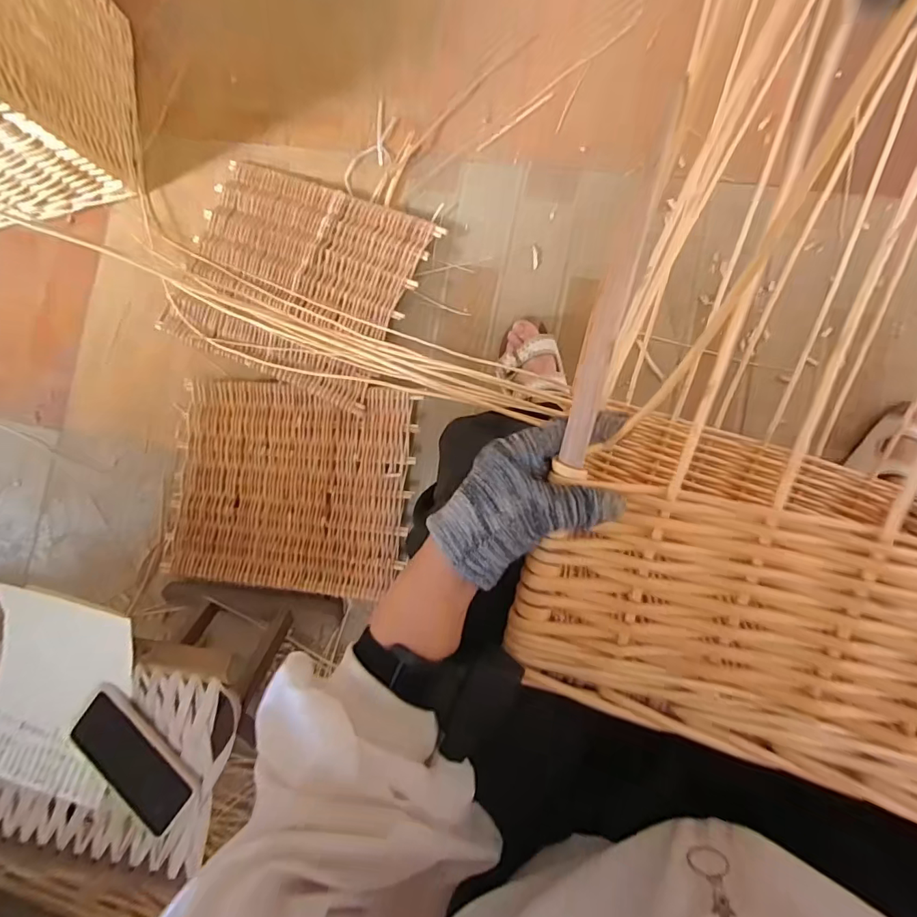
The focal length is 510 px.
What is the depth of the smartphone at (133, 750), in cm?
55.7
